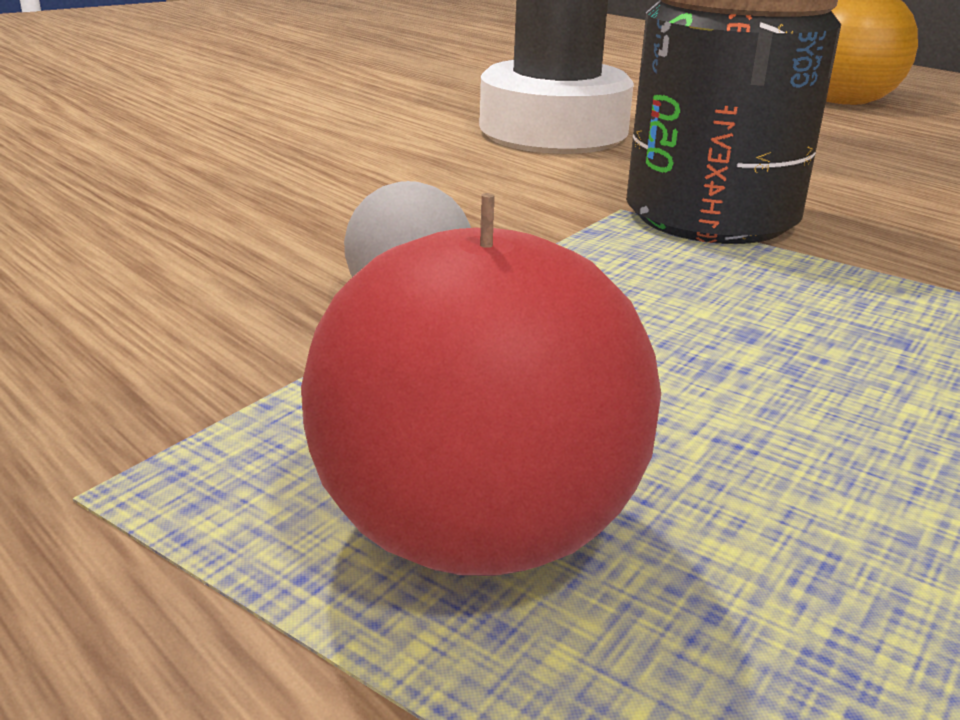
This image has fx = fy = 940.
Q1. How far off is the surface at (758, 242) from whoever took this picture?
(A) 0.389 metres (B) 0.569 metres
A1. A

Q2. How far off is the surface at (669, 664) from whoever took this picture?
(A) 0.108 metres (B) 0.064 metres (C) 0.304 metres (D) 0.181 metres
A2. D

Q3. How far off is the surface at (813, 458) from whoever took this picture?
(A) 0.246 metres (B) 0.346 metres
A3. A

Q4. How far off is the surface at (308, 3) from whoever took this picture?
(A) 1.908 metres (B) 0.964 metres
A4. B

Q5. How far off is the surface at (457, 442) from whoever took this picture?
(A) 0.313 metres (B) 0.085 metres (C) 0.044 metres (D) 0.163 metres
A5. D

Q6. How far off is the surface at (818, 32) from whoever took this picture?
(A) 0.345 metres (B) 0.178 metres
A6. A

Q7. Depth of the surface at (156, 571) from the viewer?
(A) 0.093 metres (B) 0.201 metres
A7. B

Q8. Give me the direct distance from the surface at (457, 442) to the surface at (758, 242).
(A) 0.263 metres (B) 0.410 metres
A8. A

